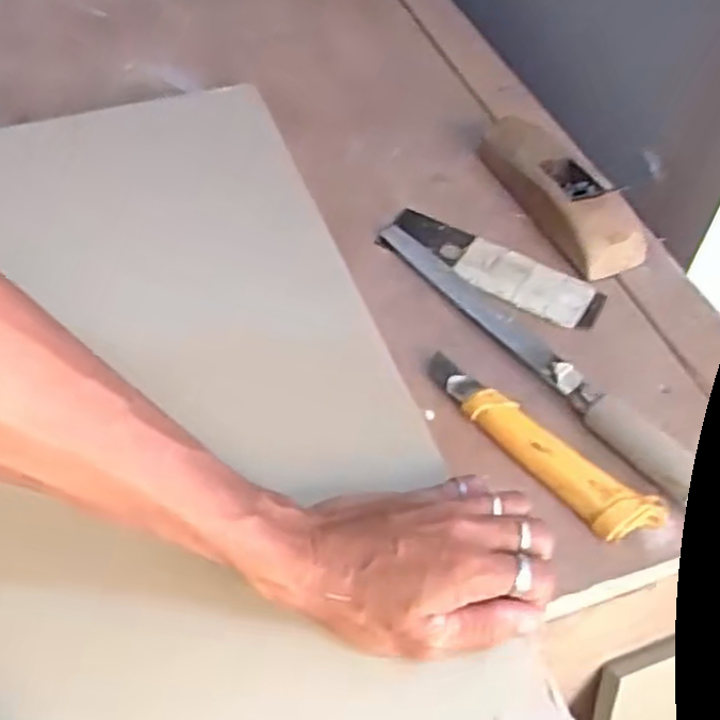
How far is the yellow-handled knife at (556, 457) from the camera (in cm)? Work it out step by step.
Opposite edges: (425, 364), (666, 525)
Real span parallel to the image plane ≈ 18.1 cm
Span in the image = √((666 − 425)² + (525 − 364)²) = 290 px
Focal length ≈ 770 px
Distance = focal length × real span ÷ span in the image = 770 × 18.1 ÷ 290 = 48.1 cm
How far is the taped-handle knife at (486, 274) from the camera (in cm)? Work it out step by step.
Opposite edges: (391, 223), (600, 313)
Real span parallel to the image plane ≈ 17.8 cm
Span in the image = √((600 − 391)² + (313 − 223)²) = 228 px
Distance = focal length × real span ÷ span in the image = 770 × 17.8 ÷ 228 = 60.1 cm
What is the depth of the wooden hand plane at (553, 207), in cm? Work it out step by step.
Opposite edges: (496, 120), (632, 268)
Real span parallel to the image plane ≈ 16.6 cm
Span in the image = √((632 − 496)² + (268 − 120)²) = 201 px
Distance = focal length × real span ÷ span in the image = 770 × 16.6 ÷ 201 = 63.6 cm
